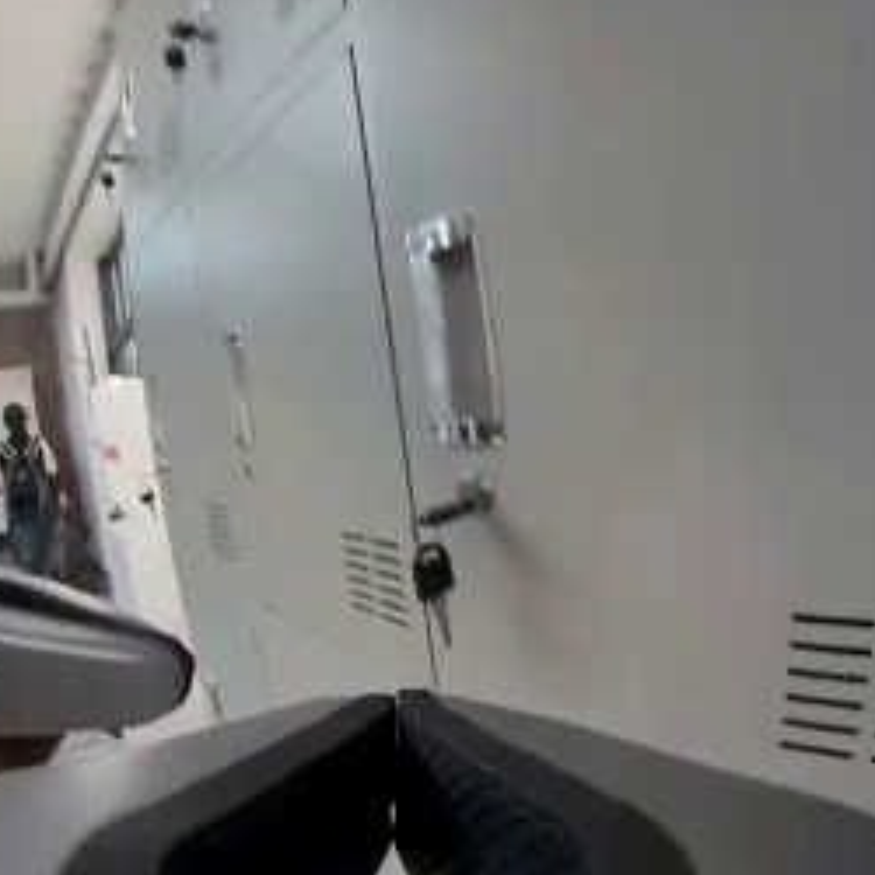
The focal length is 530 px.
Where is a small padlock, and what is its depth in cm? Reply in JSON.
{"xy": [428, 575], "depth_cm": 24.2}
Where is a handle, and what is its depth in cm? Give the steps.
Position in the image: (449, 330)
Edges: (440, 218), (469, 450)
Size in the image = sqrt((469 - 440)^2 + (450 - 218)^2) = 234 px
Actual size ≈ 11.9 cm
Depth = focal length * actual size / size in the image = 530 * 11.9 / 234 = 27.0 cm
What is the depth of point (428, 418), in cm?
28.8
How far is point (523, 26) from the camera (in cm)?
19.8
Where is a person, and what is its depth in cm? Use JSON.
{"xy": [15, 470], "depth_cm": 330.9}
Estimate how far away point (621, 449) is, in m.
0.20
